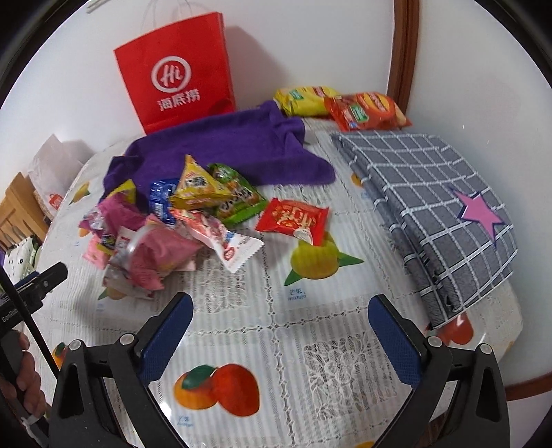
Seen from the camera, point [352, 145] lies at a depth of 291 millimetres.
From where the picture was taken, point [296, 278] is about 207 millimetres away.
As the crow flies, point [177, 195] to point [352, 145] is 254 millimetres.
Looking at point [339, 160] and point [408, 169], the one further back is point [339, 160].
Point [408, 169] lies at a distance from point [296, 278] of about 238 millimetres.
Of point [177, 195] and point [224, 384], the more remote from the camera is point [177, 195].
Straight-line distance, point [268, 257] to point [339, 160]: 206 millimetres.
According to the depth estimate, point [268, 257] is 223 millimetres from the camera.
